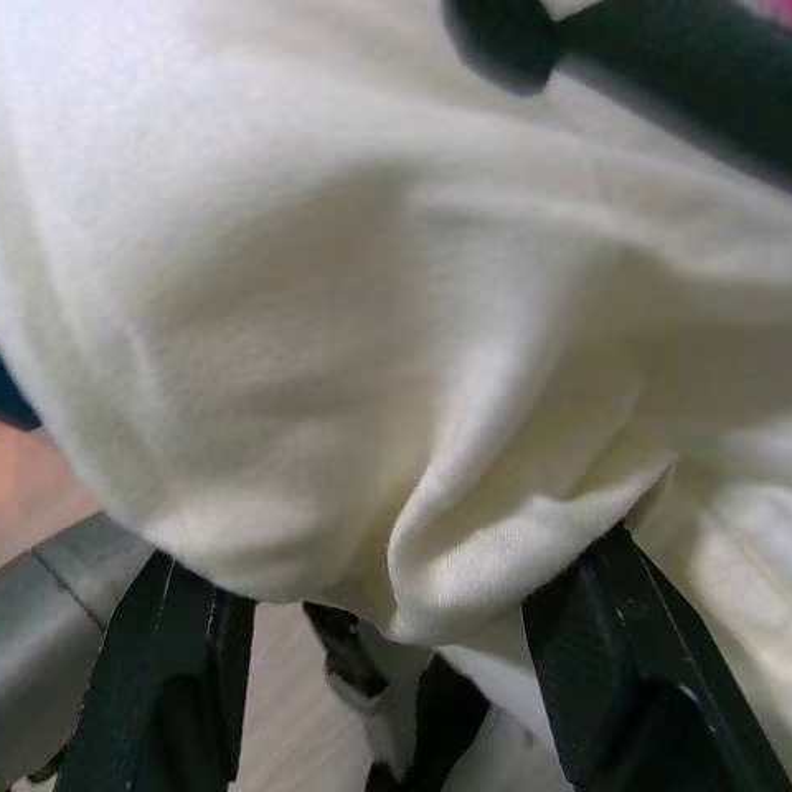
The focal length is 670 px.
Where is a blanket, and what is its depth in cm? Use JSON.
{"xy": [339, 330], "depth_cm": 6.1}
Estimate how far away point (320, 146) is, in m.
0.058
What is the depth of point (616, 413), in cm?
7.5
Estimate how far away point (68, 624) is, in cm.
29.8
